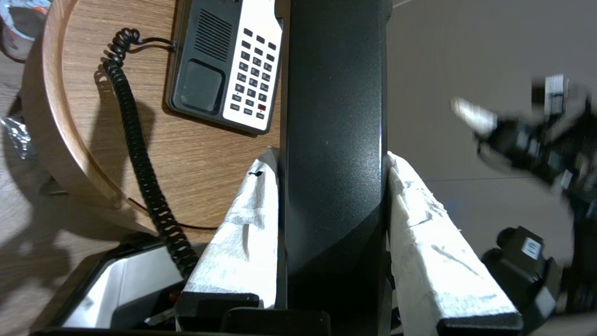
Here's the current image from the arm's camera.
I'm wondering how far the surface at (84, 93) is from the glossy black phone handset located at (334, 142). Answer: 34.3 cm.
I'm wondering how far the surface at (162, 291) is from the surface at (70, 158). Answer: 49.9 cm.
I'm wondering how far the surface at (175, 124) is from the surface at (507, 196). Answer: 72.0 cm.
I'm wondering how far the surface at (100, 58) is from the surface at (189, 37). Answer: 10.0 cm.
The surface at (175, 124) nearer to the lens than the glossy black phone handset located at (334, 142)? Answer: No.
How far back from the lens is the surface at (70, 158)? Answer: 32.2 cm.
